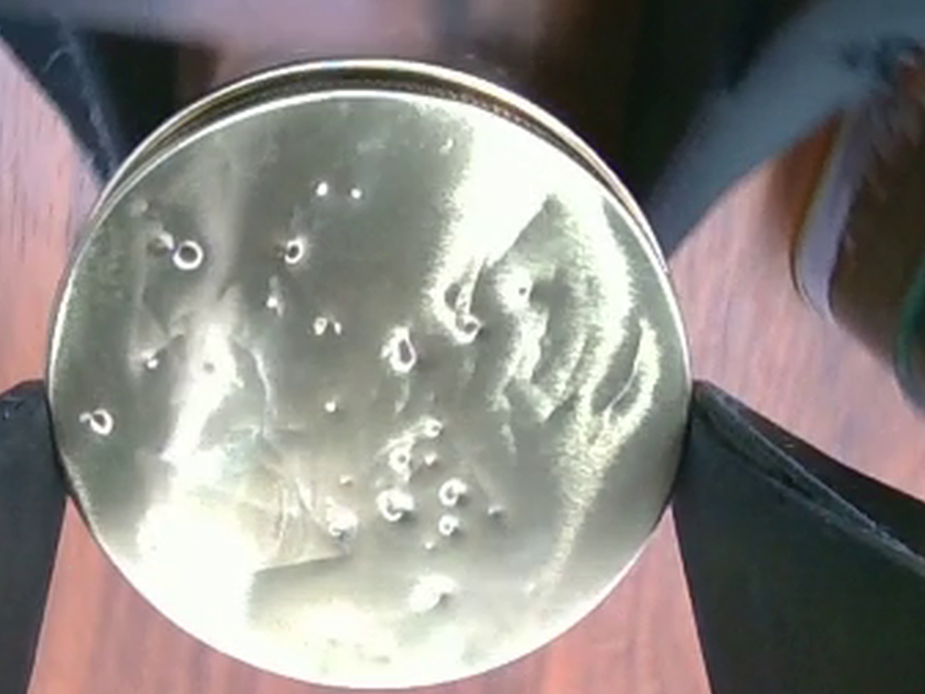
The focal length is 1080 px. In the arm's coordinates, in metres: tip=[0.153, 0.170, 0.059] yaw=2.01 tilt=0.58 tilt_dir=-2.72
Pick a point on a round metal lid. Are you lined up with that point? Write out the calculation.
Round metal lid: at (369, 360)
Going straight down, the gripper lands at: (365, 404)
Gap right in the picture ≈ 0.001 m
Gap up in the picture ≈ 0.012 m
Picture right, in the arm's axes = (cos(yaw), sin(yaw)) = (cos(2.01), sin(2.01)) = (-0.425, 0.905)
Picture up, in the arm's axes = (-sin(yaw), cos(yaw)) = (-0.905, -0.425)
Move = gap right * picture right + gap up * picture up = 0.001 * (-0.425, 0.905) + 0.012 * (-0.905, -0.425) = (-0.011, -0.004) m
New position = tip + move = (0.153, 0.170) + (-0.011, -0.004) = (0.142, 0.166) m
Length of the move = sqrt((-0.011)^2 + (-0.004)^2) = 0.012 m
Lined up (within 0.02 m)? 0.012 < 0.02, so yes
